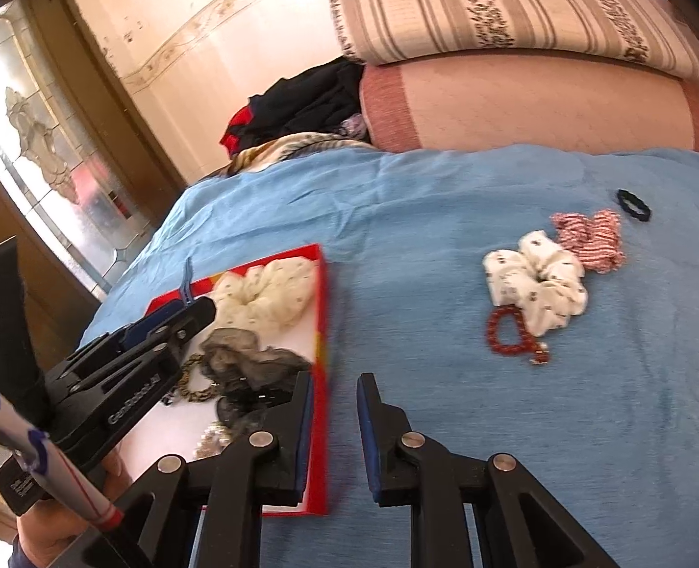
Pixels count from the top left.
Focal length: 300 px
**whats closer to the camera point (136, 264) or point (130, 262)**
point (136, 264)

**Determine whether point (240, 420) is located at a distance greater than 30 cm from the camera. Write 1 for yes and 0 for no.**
0

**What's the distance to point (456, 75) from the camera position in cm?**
40.8 cm

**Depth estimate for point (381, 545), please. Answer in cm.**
12.9 cm

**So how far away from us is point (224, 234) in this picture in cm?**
49.8 cm

